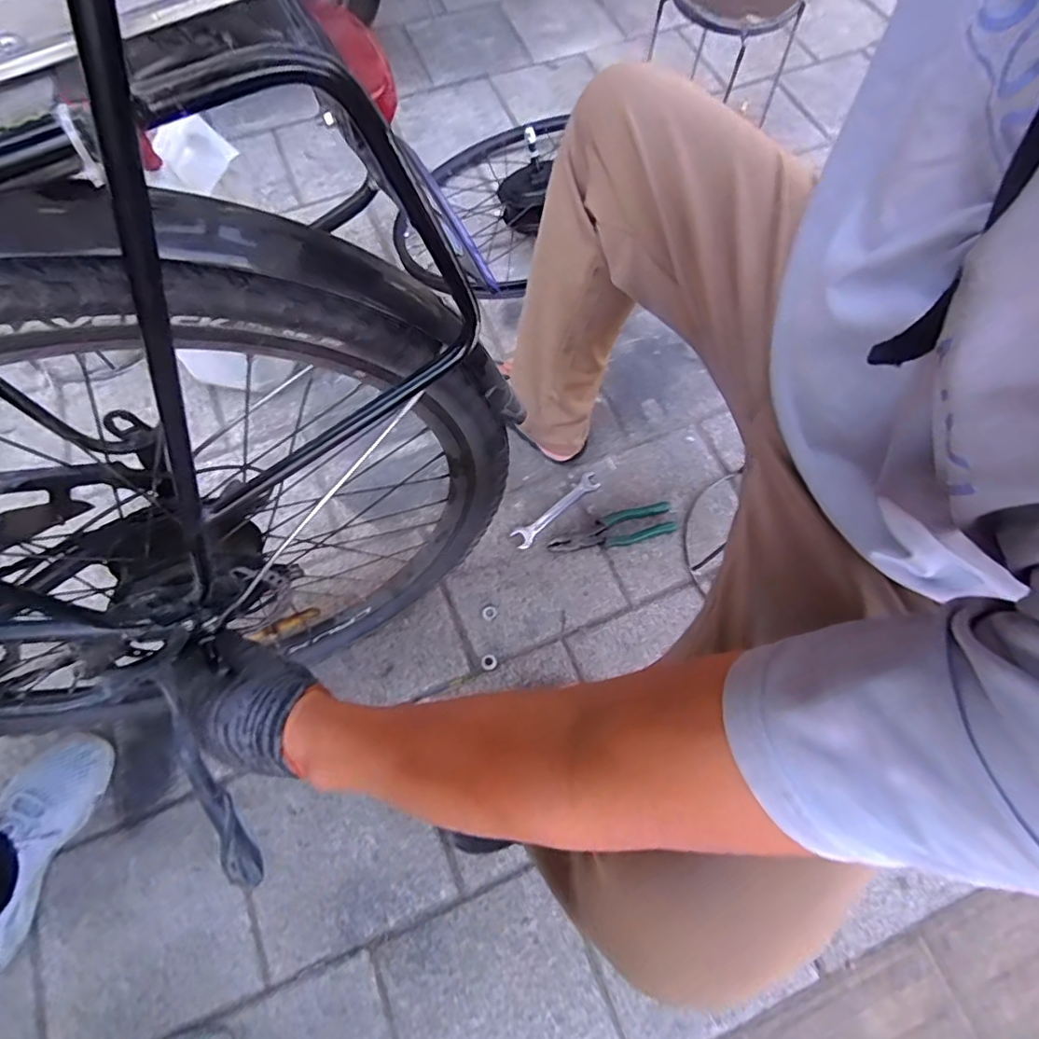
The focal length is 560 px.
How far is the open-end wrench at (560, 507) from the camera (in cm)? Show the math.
Edge pixels: (516, 544), (597, 480)
True span parallel to the image plane ≈ 16.5 cm
Apparent span = √((597 − 516)² + (544 − 480)²) = 103 px
Distance = focal length × true span ÷ apparent span = 560 × 16.5 ÷ 103 = 89.7 cm
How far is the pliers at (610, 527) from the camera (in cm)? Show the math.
Edge pixels: (547, 545), (670, 511)
True span parallel to the image plane ≈ 20.0 cm
Apparent span = √((670 − 547)² + (545 − 511)²) = 128 px
Distance = focal length × true span ÷ apparent span = 560 × 20.0 ÷ 128 = 87.5 cm
